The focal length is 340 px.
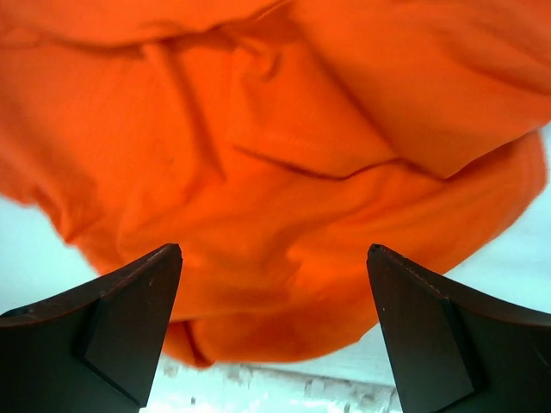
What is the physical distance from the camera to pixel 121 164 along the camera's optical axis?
217mm

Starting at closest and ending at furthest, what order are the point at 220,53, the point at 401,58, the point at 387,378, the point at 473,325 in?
the point at 473,325
the point at 401,58
the point at 220,53
the point at 387,378

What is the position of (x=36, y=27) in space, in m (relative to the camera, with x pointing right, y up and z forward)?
(-0.145, 0.109, 0.206)

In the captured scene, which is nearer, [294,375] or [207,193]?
[207,193]

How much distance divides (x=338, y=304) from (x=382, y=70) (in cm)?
13.7

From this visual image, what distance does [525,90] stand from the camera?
0.552ft

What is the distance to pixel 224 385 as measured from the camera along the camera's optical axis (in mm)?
239

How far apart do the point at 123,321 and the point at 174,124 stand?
13.8cm

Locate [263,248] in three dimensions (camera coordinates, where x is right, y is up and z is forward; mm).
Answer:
(-6, -27, 211)

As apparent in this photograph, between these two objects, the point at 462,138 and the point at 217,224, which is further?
the point at 217,224

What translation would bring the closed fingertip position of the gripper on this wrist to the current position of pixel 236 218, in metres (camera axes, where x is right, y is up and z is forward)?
(-0.022, 0.012, 0.060)

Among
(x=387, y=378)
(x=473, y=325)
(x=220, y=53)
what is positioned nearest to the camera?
(x=473, y=325)

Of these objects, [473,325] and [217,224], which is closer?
[473,325]

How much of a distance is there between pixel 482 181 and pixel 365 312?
0.333ft

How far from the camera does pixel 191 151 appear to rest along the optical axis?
0.203 meters

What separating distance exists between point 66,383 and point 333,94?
0.176 meters

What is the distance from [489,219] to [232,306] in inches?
6.15

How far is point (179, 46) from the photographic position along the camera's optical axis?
0.199m

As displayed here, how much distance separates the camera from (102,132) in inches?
8.54

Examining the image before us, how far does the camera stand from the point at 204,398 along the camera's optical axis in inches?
9.51

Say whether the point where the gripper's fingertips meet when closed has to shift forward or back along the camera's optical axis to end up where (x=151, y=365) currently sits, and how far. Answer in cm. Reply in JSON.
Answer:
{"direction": "back", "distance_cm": 3.4}

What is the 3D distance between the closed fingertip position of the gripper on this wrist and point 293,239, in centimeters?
6.6

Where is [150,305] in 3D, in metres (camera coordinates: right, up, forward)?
(-0.041, -0.034, 0.114)

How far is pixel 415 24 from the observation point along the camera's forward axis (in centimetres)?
16.3

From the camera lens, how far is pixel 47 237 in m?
0.237

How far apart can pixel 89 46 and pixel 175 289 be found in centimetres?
16.2

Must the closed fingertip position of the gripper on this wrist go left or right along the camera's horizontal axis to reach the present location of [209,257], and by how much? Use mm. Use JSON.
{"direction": "left", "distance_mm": 38}
